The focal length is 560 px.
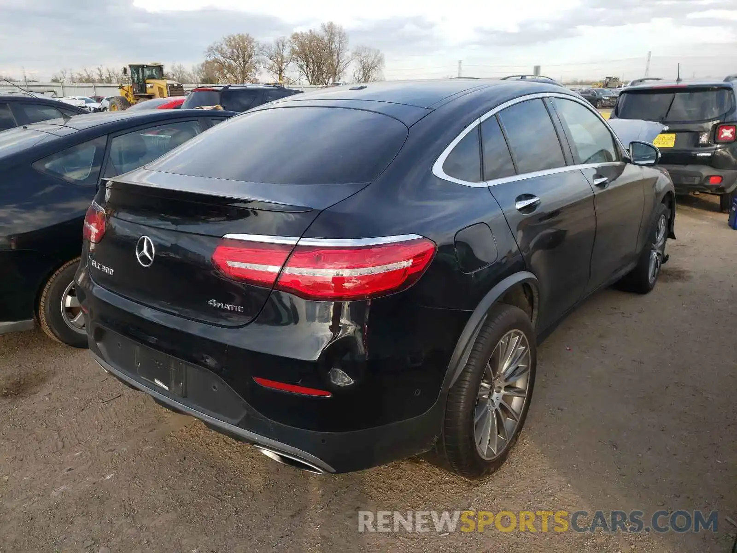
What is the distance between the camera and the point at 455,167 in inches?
92.2

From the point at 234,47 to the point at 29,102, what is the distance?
63.9 meters

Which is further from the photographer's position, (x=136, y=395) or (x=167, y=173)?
(x=136, y=395)

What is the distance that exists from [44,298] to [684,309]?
4639 mm

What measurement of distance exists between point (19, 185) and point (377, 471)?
276 centimetres

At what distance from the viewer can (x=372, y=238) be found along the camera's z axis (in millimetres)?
1857

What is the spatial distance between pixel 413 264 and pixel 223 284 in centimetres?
67

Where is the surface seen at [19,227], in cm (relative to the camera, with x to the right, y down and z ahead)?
(-208, -29, 331)

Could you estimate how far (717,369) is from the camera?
3463 millimetres

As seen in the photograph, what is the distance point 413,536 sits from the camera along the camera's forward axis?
2.22 meters

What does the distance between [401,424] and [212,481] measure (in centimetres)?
104

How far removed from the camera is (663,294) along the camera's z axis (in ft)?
15.5

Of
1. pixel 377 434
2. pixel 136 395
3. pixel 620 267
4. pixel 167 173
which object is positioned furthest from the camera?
pixel 620 267

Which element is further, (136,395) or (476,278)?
(136,395)

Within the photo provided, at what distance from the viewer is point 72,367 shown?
3.59 m

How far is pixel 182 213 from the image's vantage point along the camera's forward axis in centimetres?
205

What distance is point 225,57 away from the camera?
6531 centimetres

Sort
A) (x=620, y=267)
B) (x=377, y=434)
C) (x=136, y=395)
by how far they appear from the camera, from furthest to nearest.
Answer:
(x=620, y=267) → (x=136, y=395) → (x=377, y=434)

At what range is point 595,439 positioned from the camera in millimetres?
2783

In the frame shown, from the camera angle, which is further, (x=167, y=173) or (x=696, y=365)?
(x=696, y=365)

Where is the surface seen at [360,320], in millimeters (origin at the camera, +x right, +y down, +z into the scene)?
(-26, 144, 1821)

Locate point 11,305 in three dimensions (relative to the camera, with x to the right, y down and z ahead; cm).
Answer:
(-217, 18, 338)

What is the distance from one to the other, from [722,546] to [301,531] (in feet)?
5.35
